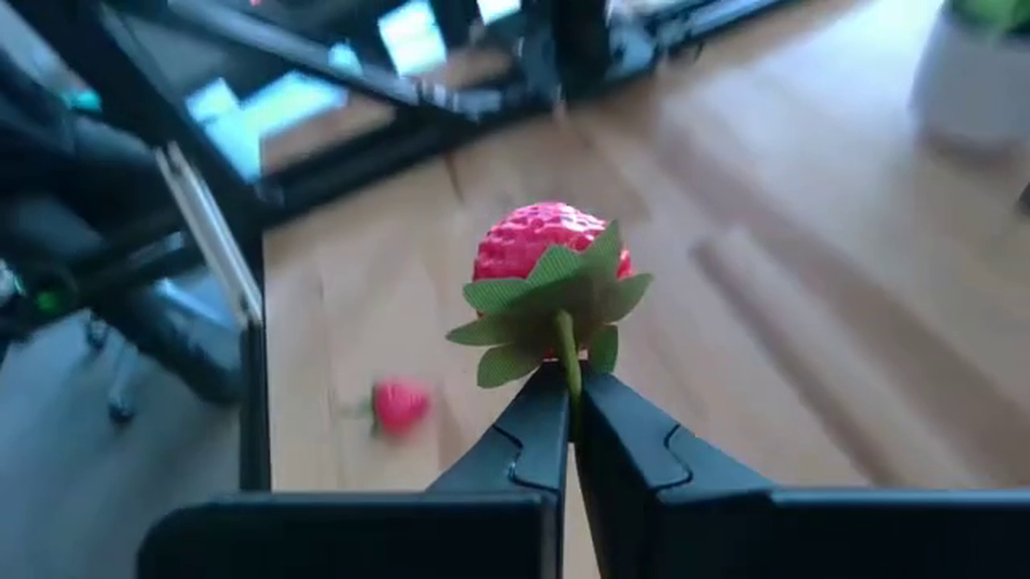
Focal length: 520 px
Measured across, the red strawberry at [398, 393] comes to 3.5 cm.
